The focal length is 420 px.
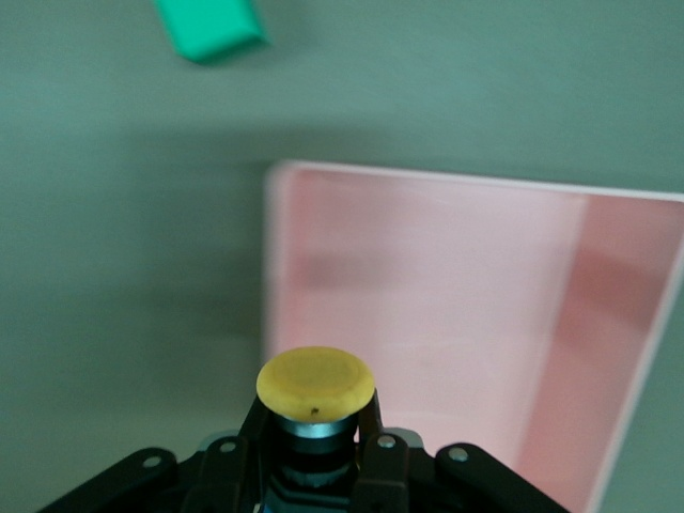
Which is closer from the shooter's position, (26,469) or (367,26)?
(367,26)

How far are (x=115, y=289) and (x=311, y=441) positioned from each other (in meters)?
0.317

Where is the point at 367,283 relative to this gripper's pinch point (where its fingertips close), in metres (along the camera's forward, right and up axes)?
(0.196, 0.030, 0.038)

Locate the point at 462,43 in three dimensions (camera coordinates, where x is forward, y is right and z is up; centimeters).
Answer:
(29.8, 8.5, 15.6)

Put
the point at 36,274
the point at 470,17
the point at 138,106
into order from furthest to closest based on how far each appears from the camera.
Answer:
the point at 36,274 > the point at 138,106 > the point at 470,17

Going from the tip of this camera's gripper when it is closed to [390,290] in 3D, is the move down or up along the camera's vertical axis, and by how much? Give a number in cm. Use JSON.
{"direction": "up", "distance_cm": 3.2}

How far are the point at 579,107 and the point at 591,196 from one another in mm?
68

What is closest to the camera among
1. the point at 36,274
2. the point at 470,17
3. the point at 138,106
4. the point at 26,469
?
the point at 470,17

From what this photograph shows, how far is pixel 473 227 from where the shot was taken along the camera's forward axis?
1.115 ft

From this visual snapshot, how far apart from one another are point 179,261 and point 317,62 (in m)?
0.202

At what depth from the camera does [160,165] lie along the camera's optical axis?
0.335 m

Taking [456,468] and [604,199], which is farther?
[604,199]

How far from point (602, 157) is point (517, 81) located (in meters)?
0.091

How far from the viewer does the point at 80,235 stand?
0.356 m

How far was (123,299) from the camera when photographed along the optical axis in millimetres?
375

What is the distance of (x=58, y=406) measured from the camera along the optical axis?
1.367ft

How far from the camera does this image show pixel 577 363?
0.326 m

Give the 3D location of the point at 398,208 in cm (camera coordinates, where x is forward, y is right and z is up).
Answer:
(33.7, 4.3, 4.0)

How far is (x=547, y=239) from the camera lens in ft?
1.117

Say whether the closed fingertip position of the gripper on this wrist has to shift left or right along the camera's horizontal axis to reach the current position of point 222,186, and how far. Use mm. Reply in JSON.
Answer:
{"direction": "left", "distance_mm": 89}

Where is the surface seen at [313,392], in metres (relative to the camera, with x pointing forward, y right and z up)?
(0.129, -0.010, -0.042)

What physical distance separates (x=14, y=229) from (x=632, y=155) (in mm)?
515

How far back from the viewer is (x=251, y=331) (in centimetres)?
38.2

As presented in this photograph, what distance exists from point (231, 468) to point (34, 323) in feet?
1.264

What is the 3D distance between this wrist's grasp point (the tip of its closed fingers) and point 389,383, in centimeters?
24.2

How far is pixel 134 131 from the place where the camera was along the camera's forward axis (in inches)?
12.87

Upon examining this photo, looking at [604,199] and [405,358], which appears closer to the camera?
[604,199]
